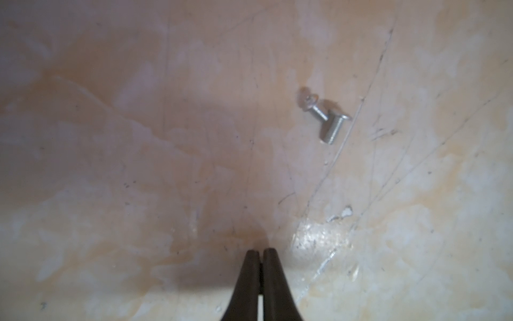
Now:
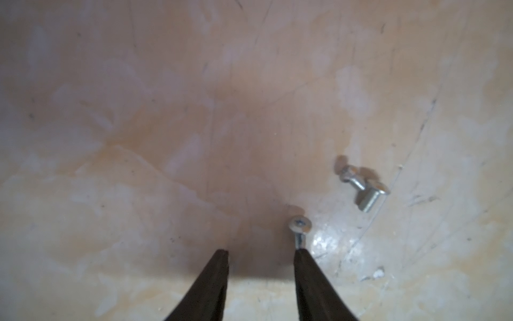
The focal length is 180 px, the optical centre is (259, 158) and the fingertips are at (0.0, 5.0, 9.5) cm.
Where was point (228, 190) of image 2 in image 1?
[186, 126]
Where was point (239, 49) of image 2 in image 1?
out of view
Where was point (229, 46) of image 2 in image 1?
out of view
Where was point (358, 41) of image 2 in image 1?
out of view
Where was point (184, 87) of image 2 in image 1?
[132, 8]
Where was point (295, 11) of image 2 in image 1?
out of view
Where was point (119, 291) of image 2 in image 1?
[66, 249]
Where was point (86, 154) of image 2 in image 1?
[19, 86]
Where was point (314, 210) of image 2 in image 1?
[279, 146]
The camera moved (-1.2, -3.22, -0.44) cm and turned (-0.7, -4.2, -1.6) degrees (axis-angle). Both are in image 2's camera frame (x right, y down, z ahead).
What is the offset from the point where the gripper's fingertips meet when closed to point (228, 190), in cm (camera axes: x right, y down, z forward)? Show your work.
Match in image 1: (186, 126)
Lens distortion: small
With the camera's turn undone = (186, 126) rotated by (0.7, 4.2, 1.6) degrees = (202, 123)
Shift in y = 123 - 190 = -67 px
Pixels from centre = 123 - 158 = -35 px
Depth = (focal length × move down - pixels from centre × move ahead) / shift = (180 × (-3.22) - (-35) × (-0.44)) / (-67) = (-579.6 - 15.4) / (-67) = -595 / (-67) = 8.9 cm
Right of the camera = (x - centre x) × depth / focal length = (228 - 259) × 8.9 / 180 = -1.5 cm
Down from the camera = (y - centre y) × depth / focal length = (190 - 158) × 8.9 / 180 = 1.6 cm
From the fingertips = (right, down, depth) - fingertips = (-1.5, 1.6, 8.9) - (0.0, 5.0, 9.5) = (-1.5, -3.4, -0.6) cm
Would closing now pinch that exact spot? no
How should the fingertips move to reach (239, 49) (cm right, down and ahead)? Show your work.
Match in image 1: out of view, so can't triangulate
Depth ≈ 8.5 cm
Right of the camera ≈ -0.9 cm
Down from the camera ≈ -4.8 cm
From the fingertips = (right, down, depth) - fingertips = (-0.9, -4.8, 8.5) - (0.0, 5.0, 9.5) = (-0.9, -9.8, -1.0) cm
Would closing now pinch that exact spot? no
